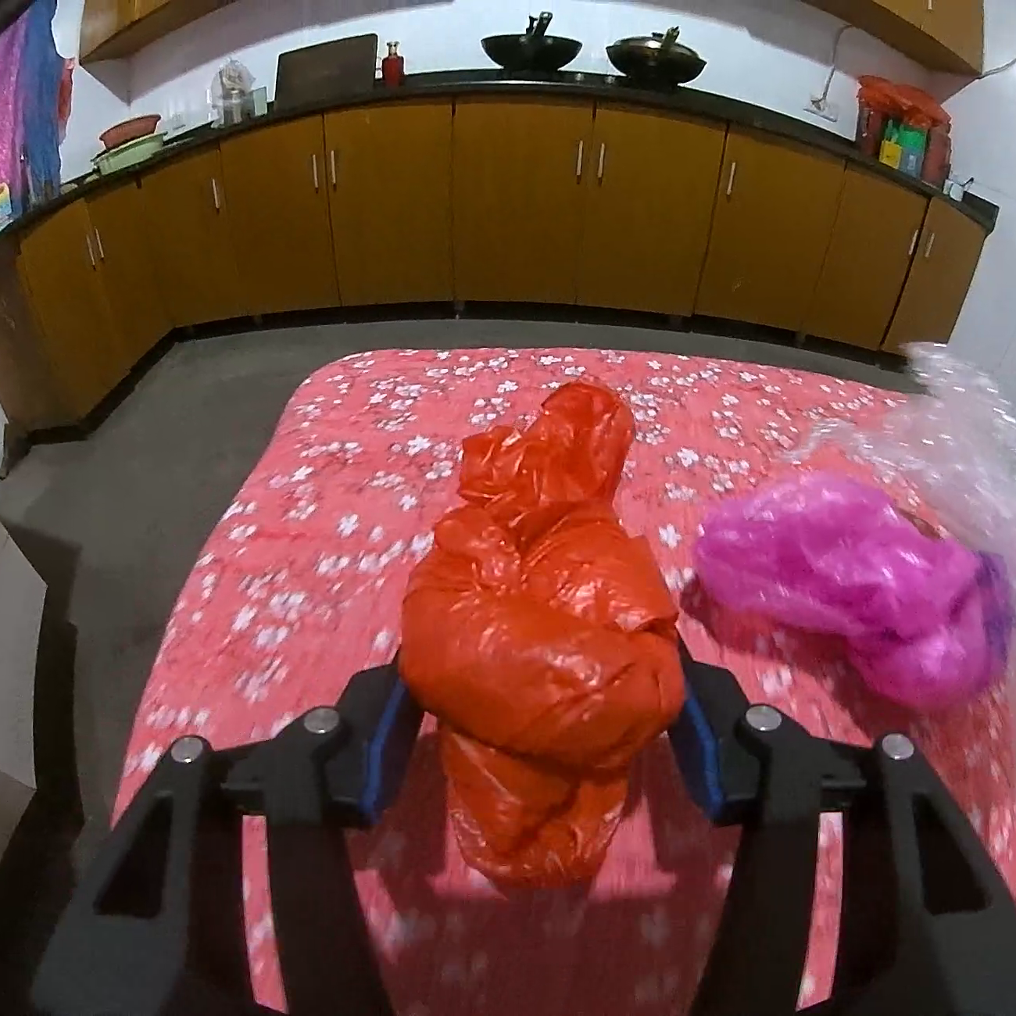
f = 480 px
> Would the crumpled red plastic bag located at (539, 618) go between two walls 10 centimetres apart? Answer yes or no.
Yes.
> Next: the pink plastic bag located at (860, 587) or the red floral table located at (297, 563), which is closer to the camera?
The pink plastic bag.
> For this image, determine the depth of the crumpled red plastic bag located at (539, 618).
8.5 centimetres.
